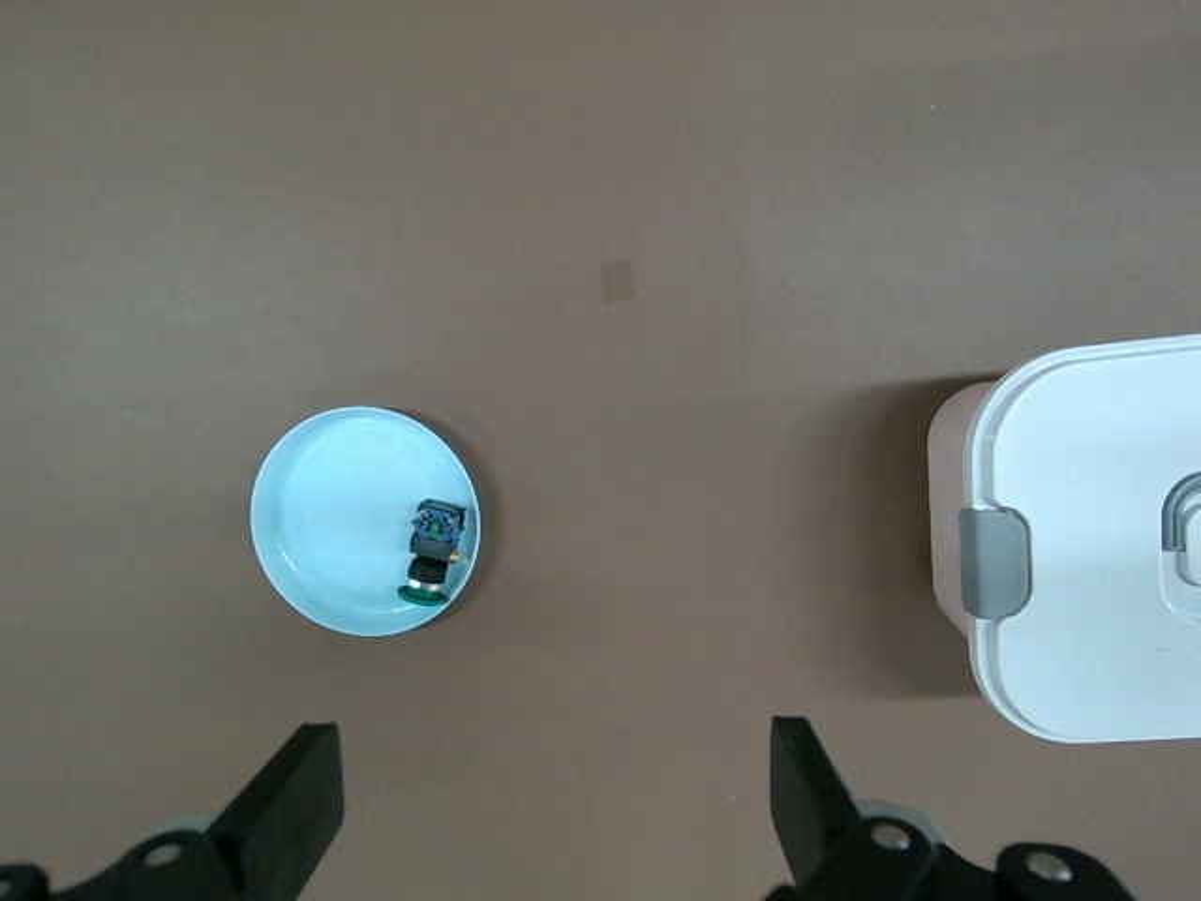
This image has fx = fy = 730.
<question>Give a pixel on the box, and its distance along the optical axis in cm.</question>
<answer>(x=1098, y=545), 41 cm</answer>
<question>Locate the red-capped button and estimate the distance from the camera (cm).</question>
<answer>I don't see any red-capped button in this image.</answer>
